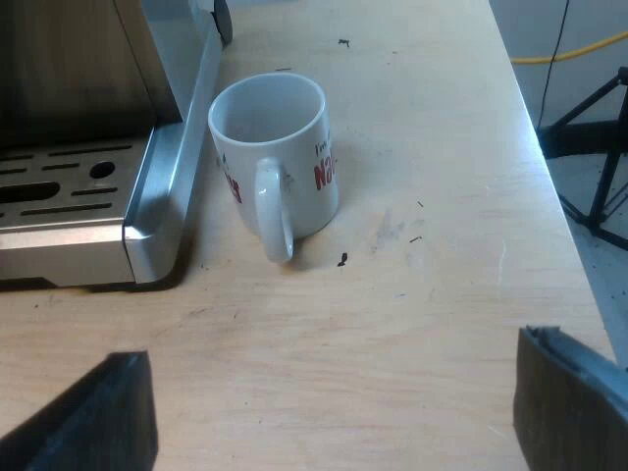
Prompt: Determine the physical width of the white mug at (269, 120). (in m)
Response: roughly 0.074 m

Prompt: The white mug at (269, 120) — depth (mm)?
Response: Depth: 454 mm.

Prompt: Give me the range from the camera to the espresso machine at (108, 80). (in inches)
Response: Estimated at 17.8 in.

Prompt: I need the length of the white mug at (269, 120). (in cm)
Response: My estimate is 12.1 cm.

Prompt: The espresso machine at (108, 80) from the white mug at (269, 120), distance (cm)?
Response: The distance is about 12.3 cm.

